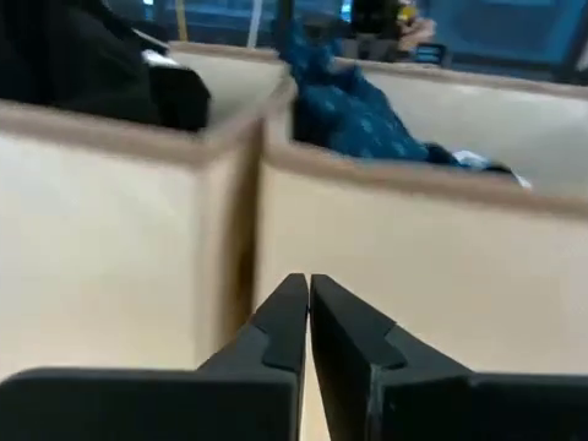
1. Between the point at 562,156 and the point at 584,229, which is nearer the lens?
The point at 584,229
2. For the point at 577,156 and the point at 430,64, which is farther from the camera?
The point at 430,64
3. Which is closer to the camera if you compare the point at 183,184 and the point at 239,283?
The point at 183,184
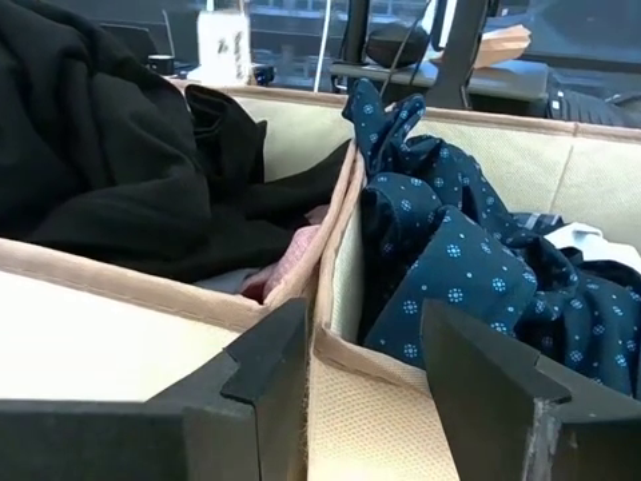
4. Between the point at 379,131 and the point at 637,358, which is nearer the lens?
The point at 637,358
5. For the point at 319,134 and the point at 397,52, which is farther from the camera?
The point at 397,52
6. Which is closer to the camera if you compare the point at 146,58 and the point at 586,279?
The point at 586,279
